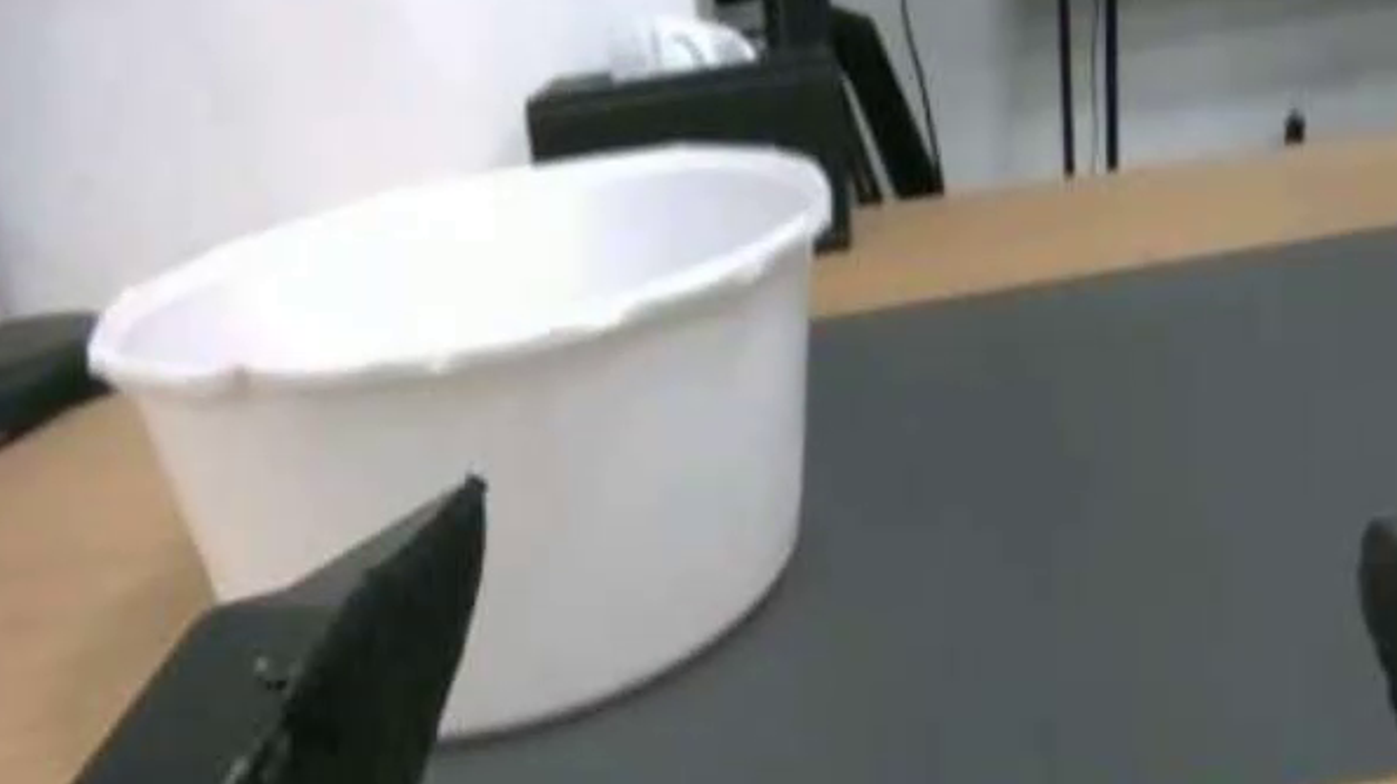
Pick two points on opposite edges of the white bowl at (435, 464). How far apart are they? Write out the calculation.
Physical size ≈ 18.0 cm
Edges: (193, 538), (804, 353)
Size in pixels = √((804 - 193)² + (538 - 353)²) = 638 px
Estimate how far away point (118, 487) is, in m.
0.548
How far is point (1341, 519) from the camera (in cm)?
37.0
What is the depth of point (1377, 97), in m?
3.170
